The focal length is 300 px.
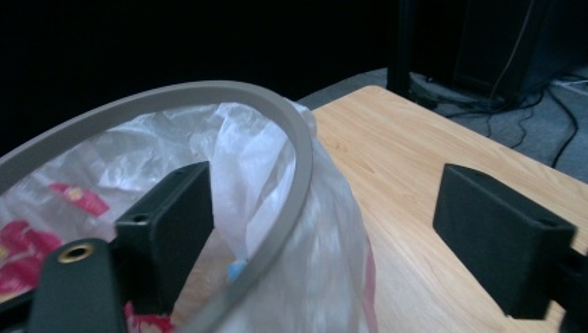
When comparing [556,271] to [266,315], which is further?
[266,315]

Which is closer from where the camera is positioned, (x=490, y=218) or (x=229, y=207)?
(x=490, y=218)

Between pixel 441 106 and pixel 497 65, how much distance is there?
31.7cm

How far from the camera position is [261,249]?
10.7 cm

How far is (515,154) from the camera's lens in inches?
18.24

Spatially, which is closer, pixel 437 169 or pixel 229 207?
pixel 229 207

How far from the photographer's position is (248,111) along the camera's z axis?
0.669 feet

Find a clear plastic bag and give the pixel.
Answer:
(278, 181)

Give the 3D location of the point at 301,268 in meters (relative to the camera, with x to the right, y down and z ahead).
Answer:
(0.003, 0.037, 0.109)

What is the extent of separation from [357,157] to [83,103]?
89.2 cm

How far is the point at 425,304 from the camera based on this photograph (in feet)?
1.060

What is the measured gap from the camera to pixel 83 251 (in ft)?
0.210

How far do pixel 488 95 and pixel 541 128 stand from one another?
0.268 m

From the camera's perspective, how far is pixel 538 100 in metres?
1.518

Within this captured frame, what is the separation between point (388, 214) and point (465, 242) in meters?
0.348

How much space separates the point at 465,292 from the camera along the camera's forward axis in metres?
0.326

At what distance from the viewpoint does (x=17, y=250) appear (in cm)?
19.2

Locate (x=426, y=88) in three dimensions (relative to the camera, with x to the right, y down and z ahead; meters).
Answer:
(0.739, -0.433, 1.670)
